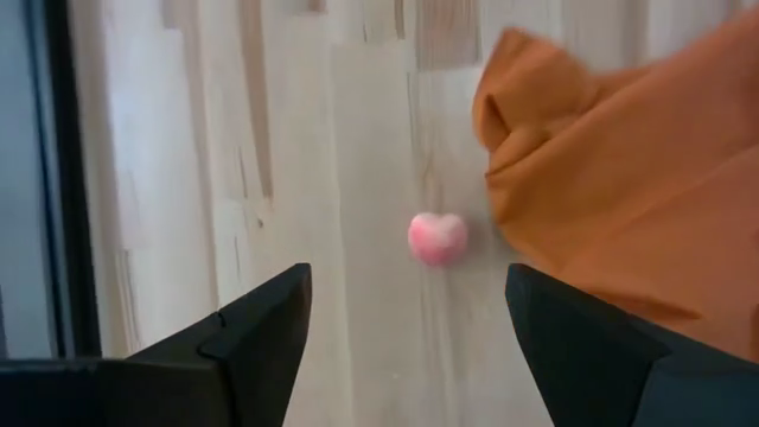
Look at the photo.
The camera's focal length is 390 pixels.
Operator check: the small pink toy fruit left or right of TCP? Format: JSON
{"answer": "right"}
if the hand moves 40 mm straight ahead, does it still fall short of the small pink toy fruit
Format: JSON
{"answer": true}
